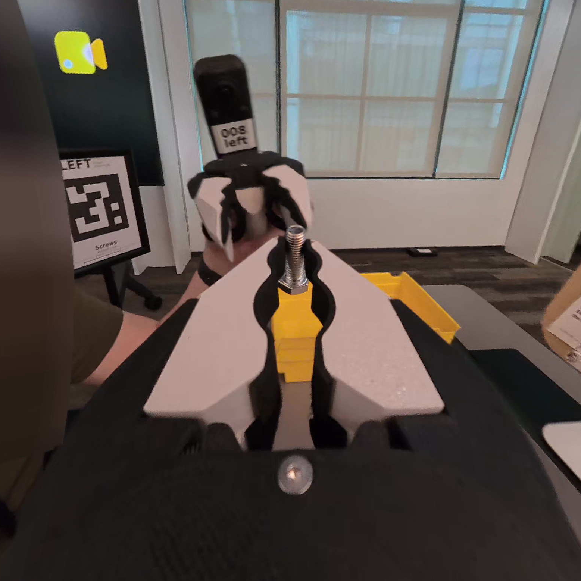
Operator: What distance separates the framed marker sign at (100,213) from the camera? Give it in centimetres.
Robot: 79.1
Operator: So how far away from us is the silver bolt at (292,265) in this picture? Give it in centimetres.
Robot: 14.3
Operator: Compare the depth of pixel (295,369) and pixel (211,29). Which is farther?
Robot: pixel (211,29)
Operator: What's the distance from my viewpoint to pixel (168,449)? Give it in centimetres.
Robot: 6.1
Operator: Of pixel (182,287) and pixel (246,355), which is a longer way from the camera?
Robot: pixel (182,287)
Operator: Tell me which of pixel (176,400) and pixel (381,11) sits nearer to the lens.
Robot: pixel (176,400)
